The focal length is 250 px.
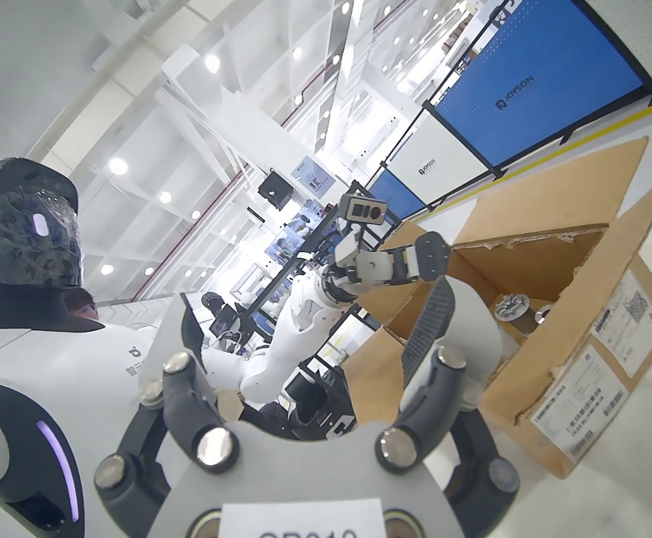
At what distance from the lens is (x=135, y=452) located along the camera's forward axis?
0.065 meters

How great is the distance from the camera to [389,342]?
18.04 inches

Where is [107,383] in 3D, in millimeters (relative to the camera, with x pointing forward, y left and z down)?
(341, 289, 154)

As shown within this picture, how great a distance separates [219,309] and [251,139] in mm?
3461

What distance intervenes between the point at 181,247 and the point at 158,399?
6.463 meters

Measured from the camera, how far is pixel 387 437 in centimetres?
6.1

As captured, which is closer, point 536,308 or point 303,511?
point 303,511

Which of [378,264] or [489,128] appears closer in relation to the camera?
[378,264]

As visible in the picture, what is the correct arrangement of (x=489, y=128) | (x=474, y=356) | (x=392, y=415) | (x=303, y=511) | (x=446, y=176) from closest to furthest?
(x=303, y=511) → (x=474, y=356) → (x=392, y=415) → (x=489, y=128) → (x=446, y=176)

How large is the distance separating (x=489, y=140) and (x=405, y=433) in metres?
3.276

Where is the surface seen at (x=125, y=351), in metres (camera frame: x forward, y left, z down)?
(0.396, 0.304, 0.127)

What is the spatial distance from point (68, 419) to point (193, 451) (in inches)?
14.60

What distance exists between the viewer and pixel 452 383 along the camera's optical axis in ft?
0.229

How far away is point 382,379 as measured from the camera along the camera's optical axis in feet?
1.261

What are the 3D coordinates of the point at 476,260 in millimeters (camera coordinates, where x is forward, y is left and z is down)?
(489, -329, -23)

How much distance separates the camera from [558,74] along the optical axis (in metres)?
1.541

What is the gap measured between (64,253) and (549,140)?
3202 mm

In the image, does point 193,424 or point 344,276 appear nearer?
point 193,424

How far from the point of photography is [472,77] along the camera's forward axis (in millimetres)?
2002

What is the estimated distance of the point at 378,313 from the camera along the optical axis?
60.0 cm

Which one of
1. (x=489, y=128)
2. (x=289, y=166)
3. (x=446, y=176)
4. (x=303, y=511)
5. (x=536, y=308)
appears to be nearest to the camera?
(x=303, y=511)

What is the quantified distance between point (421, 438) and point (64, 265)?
0.539 metres

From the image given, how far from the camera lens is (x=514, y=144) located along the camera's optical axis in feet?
7.421
